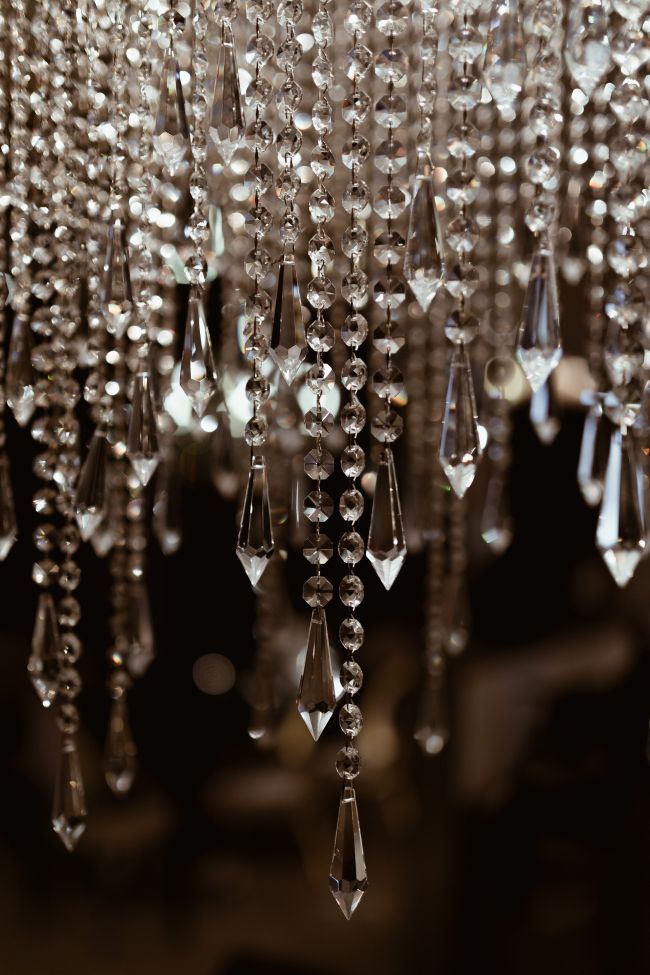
Planning a pinch grasp on the teardrop crystal pendant at [622, 510]: how wide is it? I need it in centimeters. Leave out the unit.
1.5
the faceted glass prism at [386, 524] how wide
I need it in centimeters. Leave out the unit.
1.1
Length of the faceted glass prism at [386, 524] (longest side)? I need it in centimeters. Leave out the unit.
5.0
What's the distance to the faceted glass prism at [386, 524] from the camera position? I need it in centimeters. Leave out the unit.
51.8
What does the teardrop crystal pendant at [622, 510] measure lengthwise? I need it in centimeters. Leave out the unit.
5.2
